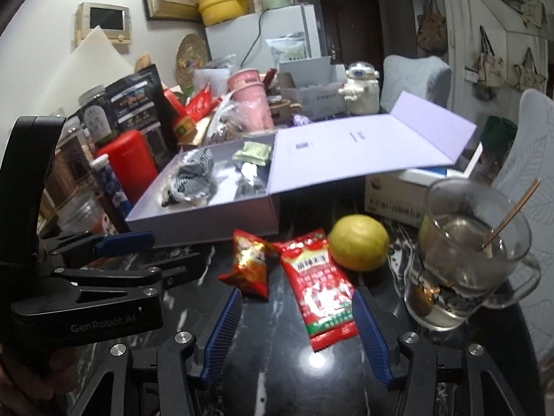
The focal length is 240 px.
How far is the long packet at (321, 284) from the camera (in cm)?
23.1
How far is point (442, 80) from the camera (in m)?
0.375
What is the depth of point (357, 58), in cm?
292.4
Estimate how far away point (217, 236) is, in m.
0.298
